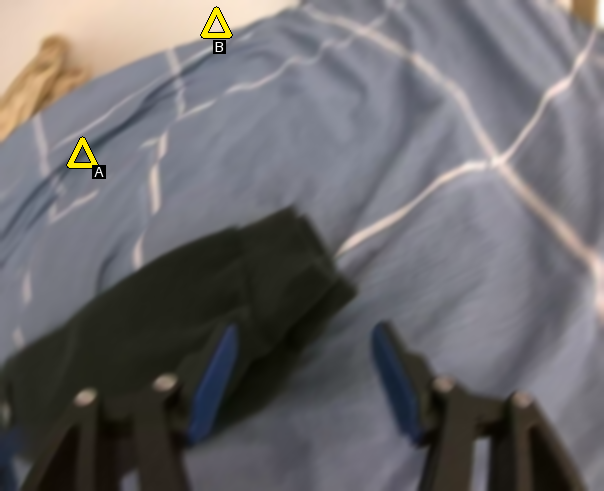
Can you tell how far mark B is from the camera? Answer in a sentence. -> The z-distance from the camera to mark B is 24.1 inches.
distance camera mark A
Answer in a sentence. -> The distance between the lens and mark A is 17.4 inches.
